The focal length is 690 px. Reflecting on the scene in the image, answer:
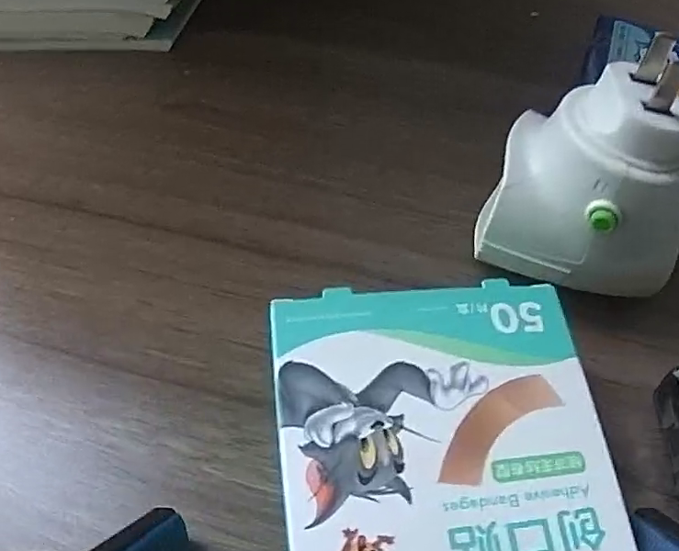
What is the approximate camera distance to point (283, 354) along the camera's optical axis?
15.2 cm

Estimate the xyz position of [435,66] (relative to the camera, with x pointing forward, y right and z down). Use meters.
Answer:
(0.274, 0.038, -0.087)

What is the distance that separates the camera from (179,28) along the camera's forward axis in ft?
0.92

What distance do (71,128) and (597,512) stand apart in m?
0.22

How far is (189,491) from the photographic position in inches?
6.18

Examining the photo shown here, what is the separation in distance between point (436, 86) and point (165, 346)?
15.1 cm

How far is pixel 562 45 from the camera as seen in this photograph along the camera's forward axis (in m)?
0.29

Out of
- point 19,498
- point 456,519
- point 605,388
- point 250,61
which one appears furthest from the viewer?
point 250,61

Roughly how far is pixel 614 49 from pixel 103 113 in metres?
0.19

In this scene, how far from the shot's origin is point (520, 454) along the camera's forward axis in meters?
0.13

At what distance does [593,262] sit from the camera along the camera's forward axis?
0.18 meters

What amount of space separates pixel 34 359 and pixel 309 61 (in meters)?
0.16

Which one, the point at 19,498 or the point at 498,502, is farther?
the point at 19,498

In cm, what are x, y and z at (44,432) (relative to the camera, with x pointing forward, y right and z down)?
(16.5, -7.8, 3.9)

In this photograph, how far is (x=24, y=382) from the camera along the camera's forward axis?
175 millimetres

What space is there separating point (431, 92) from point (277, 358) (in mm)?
151

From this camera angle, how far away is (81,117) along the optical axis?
0.25 meters

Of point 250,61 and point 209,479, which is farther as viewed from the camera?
point 250,61

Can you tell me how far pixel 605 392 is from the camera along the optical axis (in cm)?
17.8

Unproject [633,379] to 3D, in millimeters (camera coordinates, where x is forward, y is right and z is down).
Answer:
(181, 83, 29)

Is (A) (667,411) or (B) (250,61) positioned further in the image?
(B) (250,61)

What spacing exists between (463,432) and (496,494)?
0.01 metres

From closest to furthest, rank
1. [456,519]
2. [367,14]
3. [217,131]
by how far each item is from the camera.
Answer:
[456,519], [217,131], [367,14]
